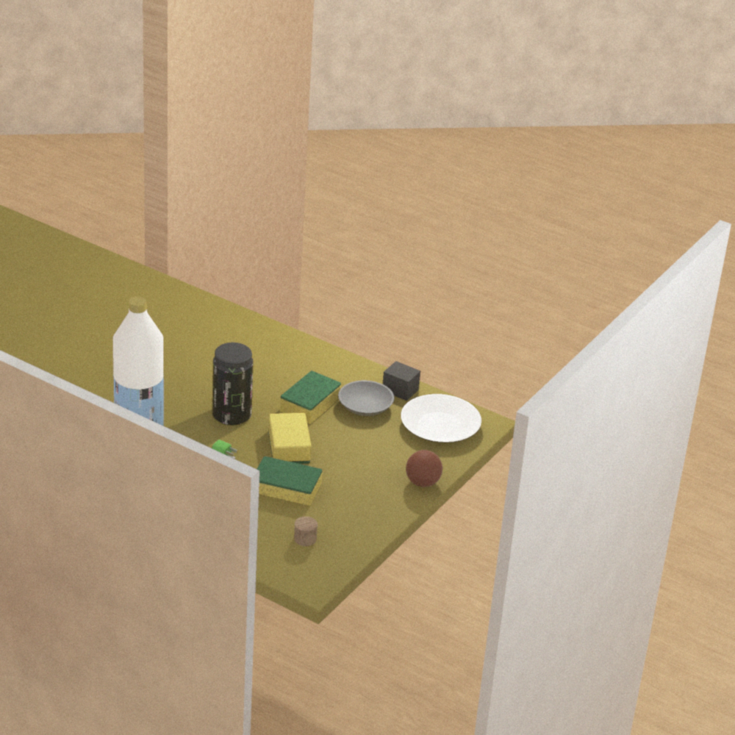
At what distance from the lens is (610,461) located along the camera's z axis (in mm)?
2989

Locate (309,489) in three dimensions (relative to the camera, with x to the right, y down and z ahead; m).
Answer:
(-0.102, 0.216, 3.269)

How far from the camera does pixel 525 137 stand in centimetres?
619.7

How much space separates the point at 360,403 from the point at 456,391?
143.3 centimetres

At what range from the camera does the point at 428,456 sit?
3315mm

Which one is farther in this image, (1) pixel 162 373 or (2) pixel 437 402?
(2) pixel 437 402

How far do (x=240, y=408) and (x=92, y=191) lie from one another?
2438 millimetres

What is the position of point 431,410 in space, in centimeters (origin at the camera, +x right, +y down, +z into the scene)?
(12.2, 8.2, 353.3)

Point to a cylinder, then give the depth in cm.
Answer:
[305,531], 317.2 cm

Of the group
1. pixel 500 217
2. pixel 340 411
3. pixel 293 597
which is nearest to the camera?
pixel 293 597

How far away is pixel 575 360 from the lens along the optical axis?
2.72 meters

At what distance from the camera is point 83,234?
5506 millimetres

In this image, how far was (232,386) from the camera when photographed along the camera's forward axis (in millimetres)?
3408

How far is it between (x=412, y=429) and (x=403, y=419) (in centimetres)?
3.1

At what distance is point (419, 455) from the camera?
10.883 feet

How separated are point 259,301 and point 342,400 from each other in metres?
1.31

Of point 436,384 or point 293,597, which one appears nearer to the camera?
point 293,597

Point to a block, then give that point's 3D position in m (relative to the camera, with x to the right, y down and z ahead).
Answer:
[402, 380], at (0.067, 0.025, 3.545)

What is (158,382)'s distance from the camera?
3295 millimetres
